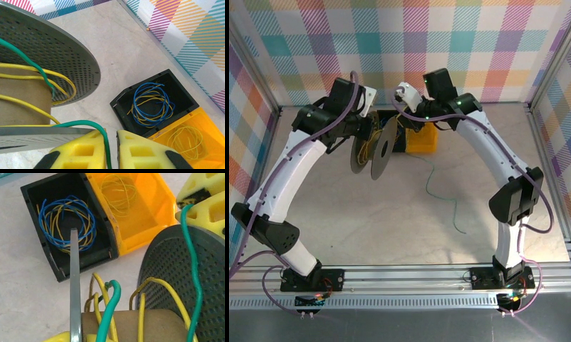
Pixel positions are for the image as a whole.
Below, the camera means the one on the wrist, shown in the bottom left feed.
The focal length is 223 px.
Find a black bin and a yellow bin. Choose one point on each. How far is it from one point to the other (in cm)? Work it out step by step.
Black bin: pixel (33, 192), depth ≈ 41.2 cm
Yellow bin: pixel (157, 193), depth ≈ 41.6 cm
Gap in the image plane ≈ 23.1 cm
Depth gap = 41.6 - 41.2 = 0.4 cm
Straight-line distance = √(gap in the image plane² + depth gap²) = √(23.1² + 0.4²) = 23.1 cm
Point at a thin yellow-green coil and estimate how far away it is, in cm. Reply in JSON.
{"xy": [120, 188], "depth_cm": 47.3}
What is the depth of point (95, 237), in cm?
42.8
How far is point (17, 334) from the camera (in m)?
0.40
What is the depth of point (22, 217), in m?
0.47
